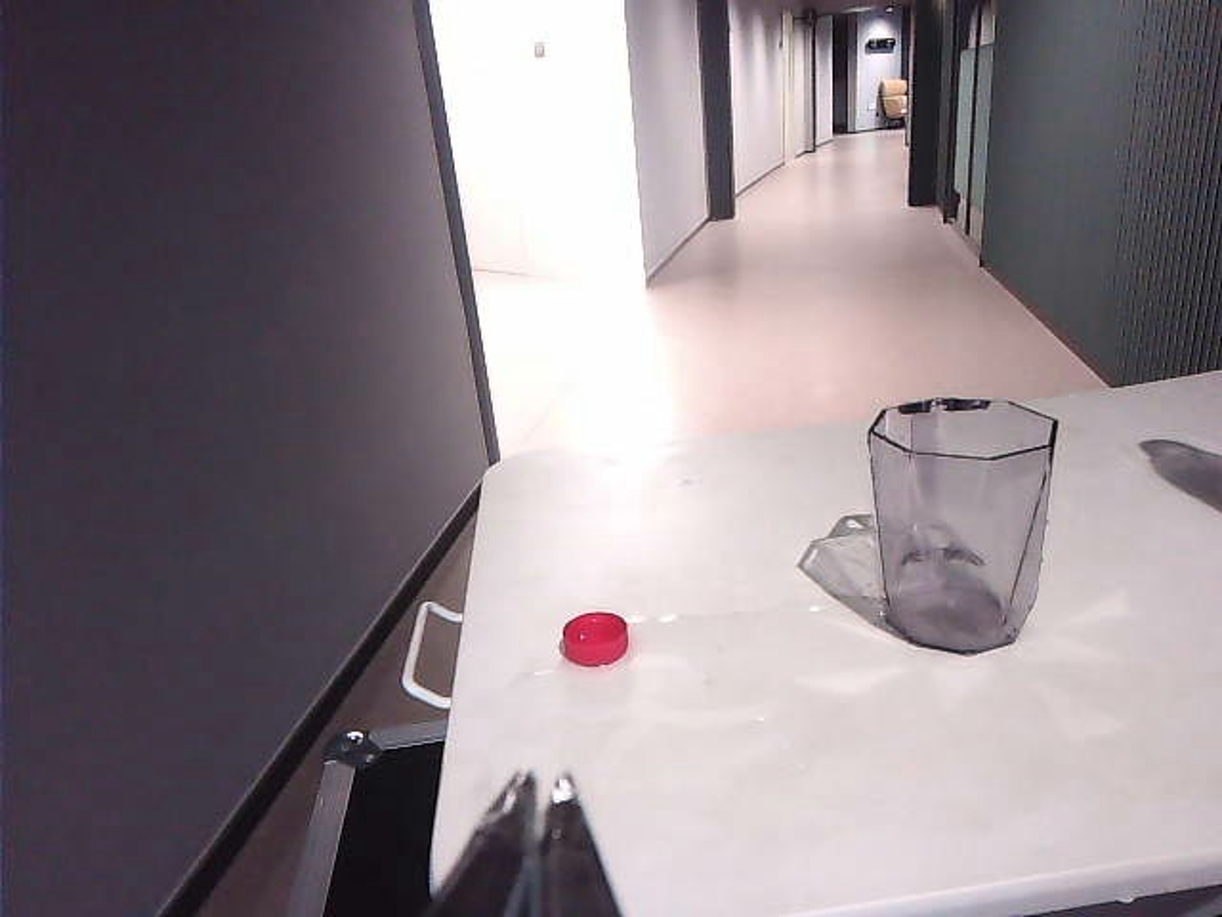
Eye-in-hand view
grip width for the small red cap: 34 millimetres.
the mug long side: 121 millimetres.
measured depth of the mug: 387 millimetres.
